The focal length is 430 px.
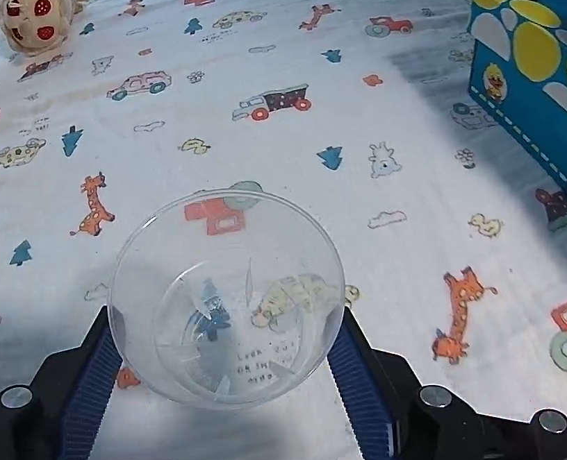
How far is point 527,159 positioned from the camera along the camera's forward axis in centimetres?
24.2

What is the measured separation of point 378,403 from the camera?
0.079 m

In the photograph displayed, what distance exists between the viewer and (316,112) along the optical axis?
0.278m

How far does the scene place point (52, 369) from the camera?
79 millimetres

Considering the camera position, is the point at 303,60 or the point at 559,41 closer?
the point at 559,41

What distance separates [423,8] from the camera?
1.164 ft

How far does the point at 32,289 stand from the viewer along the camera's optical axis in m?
0.214

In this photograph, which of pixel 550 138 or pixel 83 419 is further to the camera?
pixel 550 138

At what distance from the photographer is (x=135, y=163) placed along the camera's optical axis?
0.265 m

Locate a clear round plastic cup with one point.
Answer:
(227,298)

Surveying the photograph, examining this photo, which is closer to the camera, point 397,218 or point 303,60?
point 397,218

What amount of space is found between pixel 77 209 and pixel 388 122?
8.16 inches

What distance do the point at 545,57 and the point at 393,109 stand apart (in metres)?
0.113

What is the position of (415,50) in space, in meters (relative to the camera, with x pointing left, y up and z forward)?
(-0.111, 0.142, 0.314)

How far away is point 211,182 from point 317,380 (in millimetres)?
131

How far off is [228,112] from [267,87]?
0.037 metres

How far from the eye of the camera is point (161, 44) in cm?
34.9

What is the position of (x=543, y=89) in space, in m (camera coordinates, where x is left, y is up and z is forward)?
(-0.149, 0.075, 0.199)
